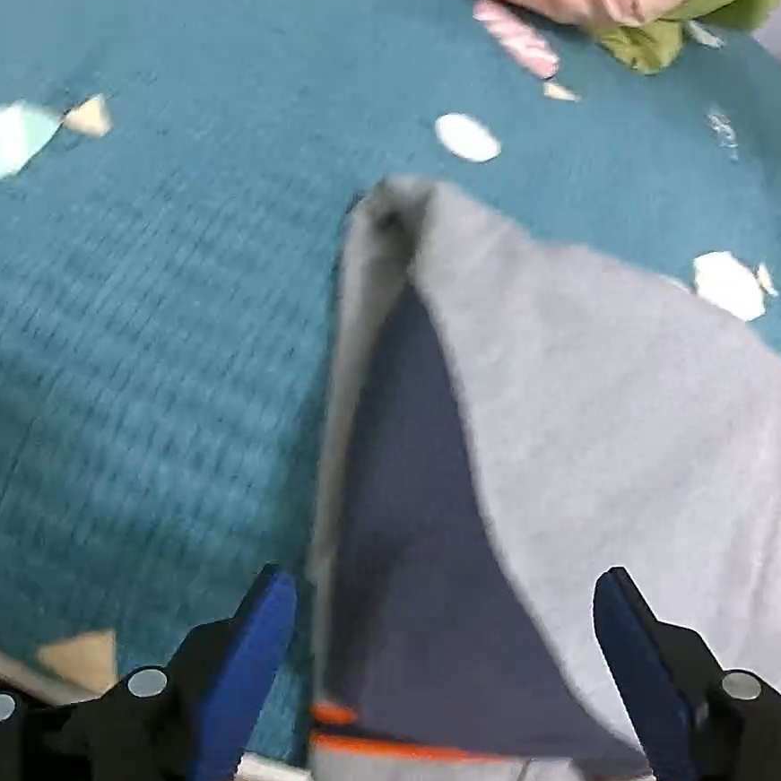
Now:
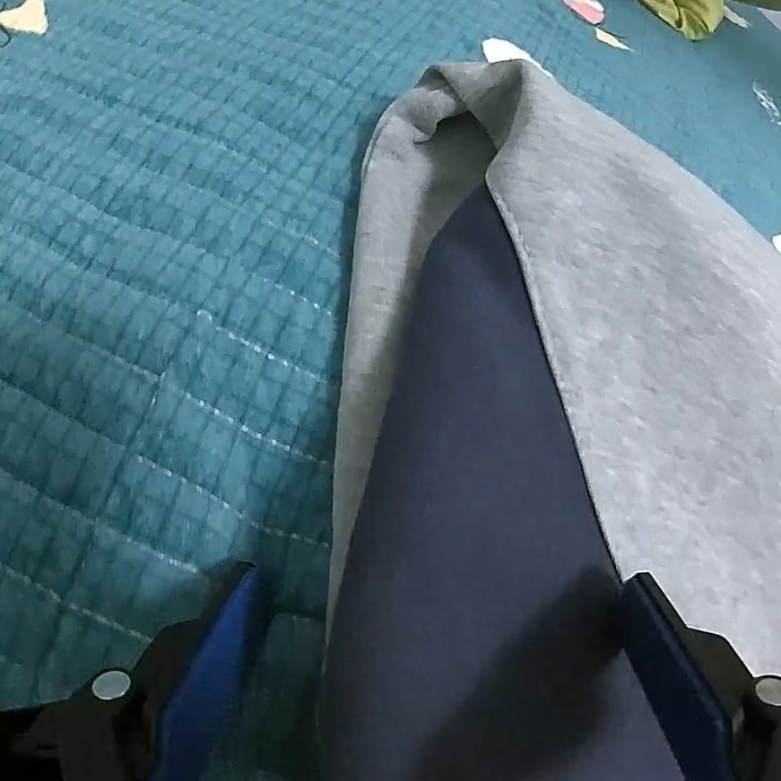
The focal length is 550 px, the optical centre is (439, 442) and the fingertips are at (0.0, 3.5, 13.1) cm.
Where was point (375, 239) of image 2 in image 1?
[347, 304]
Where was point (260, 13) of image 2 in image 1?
[268, 111]
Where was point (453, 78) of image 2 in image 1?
[392, 190]
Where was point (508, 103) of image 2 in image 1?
[425, 219]
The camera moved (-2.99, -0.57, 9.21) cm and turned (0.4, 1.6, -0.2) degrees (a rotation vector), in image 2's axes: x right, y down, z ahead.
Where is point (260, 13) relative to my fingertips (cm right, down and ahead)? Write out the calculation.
In image 1: (268, 111)
Lens distortion: too large to triangulate
Depth by eye ≈ 17.7 cm
Right of the camera ≈ -7.8 cm
Down from the camera ≈ -18.8 cm
From the fingertips = (right, down, depth) − fingertips = (-7.8, -18.8, 17.7) − (0.0, 3.5, 13.1) = (-7.8, -22.3, 4.6) cm
Between the fingers? no
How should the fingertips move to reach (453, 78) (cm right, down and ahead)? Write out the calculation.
In image 1: (392, 190)
Lens distortion: too large to triangulate
Depth by eye ≈ 16.4 cm
Right of the camera ≈ 0.5 cm
Down from the camera ≈ -12.9 cm
From the fingertips = (right, down, depth) − fingertips = (0.5, -12.9, 16.4) − (0.0, 3.5, 13.1) = (0.5, -16.4, 3.3) cm
Between the fingers? no
